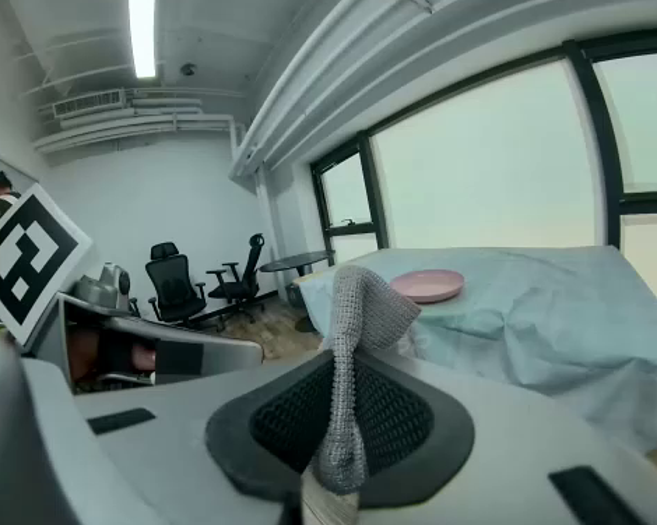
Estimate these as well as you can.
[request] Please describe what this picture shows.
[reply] The picture shows a wide-angle view from a gripper holding a grey textured cloth beside a table with a light blue covering and a pink plate, in a white room with black office chairs and large frosted windows.
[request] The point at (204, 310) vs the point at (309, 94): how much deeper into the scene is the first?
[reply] 52.2 inches.
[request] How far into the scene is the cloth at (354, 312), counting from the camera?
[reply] 4.3 inches.
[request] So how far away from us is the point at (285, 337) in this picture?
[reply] 79.6 inches.
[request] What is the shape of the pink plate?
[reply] Round.
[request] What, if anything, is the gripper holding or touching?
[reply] The gripper appears to be holding a grey textured cloth.
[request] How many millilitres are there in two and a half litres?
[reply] There are 2,500 millilitres in two and a half litres.
